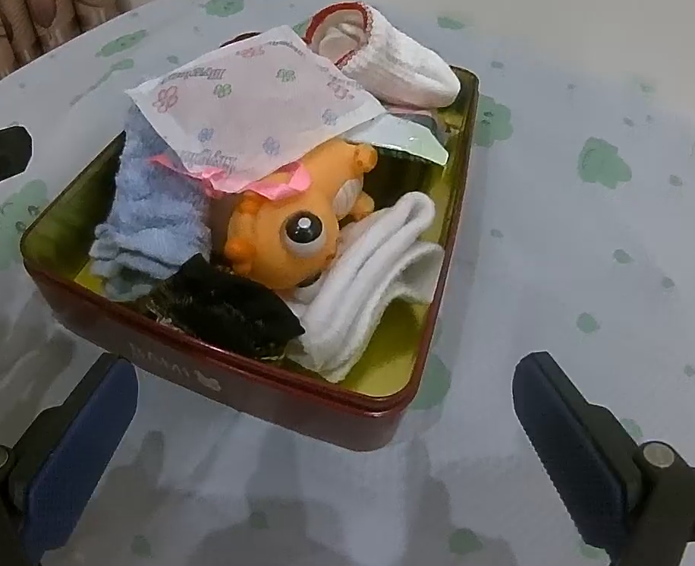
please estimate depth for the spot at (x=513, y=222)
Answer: I'd estimate 10.4 in.
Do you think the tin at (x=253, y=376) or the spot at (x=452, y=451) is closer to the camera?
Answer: Pretty sure it's the tin at (x=253, y=376).
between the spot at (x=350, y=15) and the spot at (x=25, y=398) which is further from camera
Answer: The spot at (x=350, y=15) is farther.
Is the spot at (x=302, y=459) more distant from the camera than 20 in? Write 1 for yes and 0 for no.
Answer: 0
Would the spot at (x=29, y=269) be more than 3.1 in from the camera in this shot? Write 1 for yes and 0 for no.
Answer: 1
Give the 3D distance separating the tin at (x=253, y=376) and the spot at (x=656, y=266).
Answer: Just about 9.6 in.
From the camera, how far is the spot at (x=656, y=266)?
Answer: 9.7 in from the camera.
